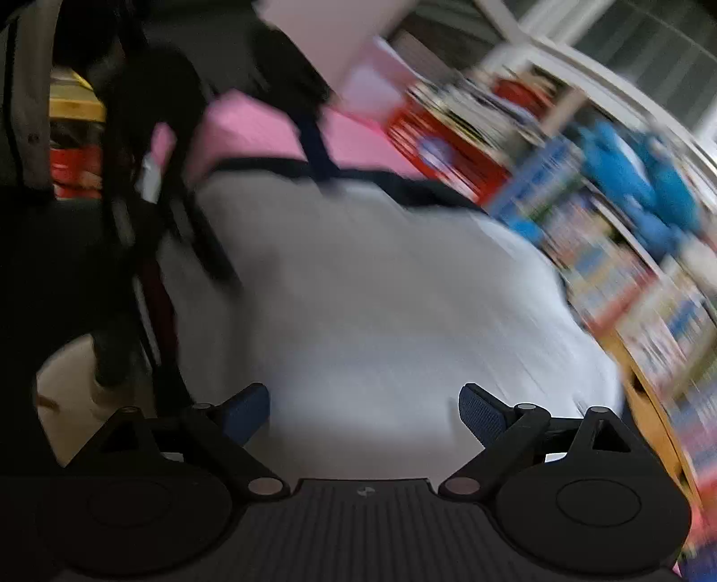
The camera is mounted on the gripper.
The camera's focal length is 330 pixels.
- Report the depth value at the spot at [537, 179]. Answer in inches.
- That's 23 inches.
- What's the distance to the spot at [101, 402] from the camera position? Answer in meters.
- 0.51 meters or so.
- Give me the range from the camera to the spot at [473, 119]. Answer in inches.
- About 23 inches from the camera.
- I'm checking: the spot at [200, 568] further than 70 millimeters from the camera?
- no
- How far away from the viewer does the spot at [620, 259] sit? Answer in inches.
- About 20 inches.
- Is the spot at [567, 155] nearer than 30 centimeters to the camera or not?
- no
